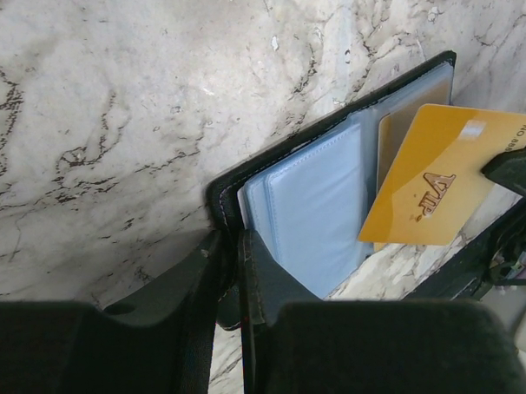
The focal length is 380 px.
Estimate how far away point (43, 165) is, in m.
0.10
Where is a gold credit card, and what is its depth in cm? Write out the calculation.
Pixel: (435, 187)
Opposite edges: (383, 242), (485, 110)
Size in the image = sqrt((485 - 383)**2 + (242 - 110)**2) = 167 px
Actual size ~ 8.3 cm
Distance from the camera = focal length * actual size / size in the image = 380 * 8.3 / 167 = 18.9 cm
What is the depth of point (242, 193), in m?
0.14
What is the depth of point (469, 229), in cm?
33.8
